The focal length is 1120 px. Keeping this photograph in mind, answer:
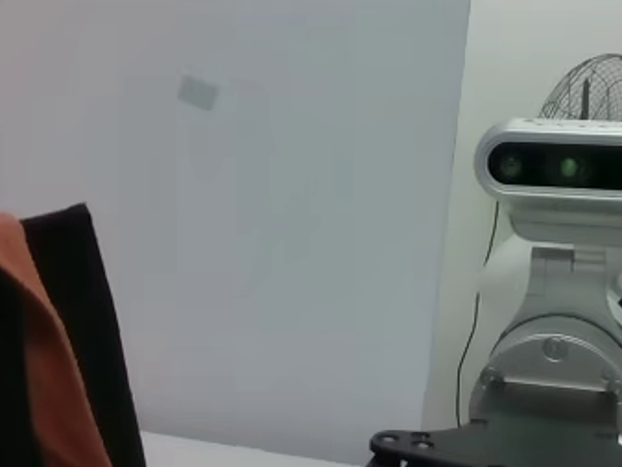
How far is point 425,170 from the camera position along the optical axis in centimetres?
84.2

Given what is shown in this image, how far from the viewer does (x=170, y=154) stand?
0.875m

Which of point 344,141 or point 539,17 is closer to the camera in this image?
point 344,141

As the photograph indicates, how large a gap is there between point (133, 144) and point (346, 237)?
0.182 metres

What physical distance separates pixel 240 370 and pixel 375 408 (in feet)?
0.354

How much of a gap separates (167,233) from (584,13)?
1.264 metres

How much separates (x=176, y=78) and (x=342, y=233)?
0.580ft

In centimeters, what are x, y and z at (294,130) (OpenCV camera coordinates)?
(-1.3, -7.9, 85.7)

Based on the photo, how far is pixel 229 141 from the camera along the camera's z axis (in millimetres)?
866

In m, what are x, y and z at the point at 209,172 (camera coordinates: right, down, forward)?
(-0.079, -0.047, 0.870)

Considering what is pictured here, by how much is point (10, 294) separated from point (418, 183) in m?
0.561

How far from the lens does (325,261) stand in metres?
0.858

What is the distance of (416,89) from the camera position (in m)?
0.840

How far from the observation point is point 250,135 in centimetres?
86.3

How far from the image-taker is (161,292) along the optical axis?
0.882m

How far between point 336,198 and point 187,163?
0.120 meters

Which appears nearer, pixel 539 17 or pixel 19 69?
pixel 19 69

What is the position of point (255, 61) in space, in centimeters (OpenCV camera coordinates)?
(-4.3, -13.2, 85.9)

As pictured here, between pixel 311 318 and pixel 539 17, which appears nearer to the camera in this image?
pixel 311 318

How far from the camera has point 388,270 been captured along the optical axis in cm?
85.0

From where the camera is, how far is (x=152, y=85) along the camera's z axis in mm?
875
